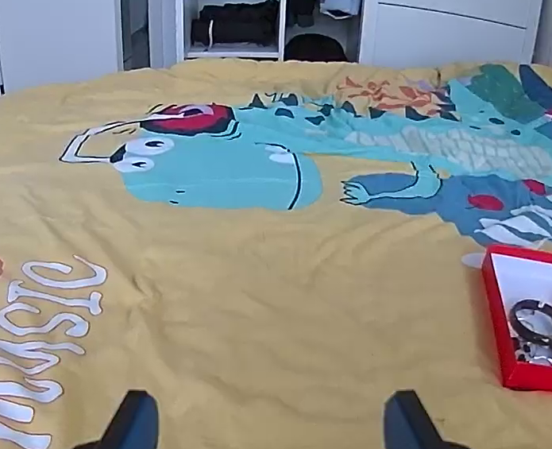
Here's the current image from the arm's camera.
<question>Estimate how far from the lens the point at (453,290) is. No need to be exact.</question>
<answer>558 mm</answer>
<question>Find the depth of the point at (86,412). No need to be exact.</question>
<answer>385 mm</answer>
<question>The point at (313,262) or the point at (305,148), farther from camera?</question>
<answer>The point at (305,148)</answer>
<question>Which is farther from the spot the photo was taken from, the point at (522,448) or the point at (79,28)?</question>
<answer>The point at (79,28)</answer>
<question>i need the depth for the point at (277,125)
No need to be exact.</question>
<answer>969 mm</answer>
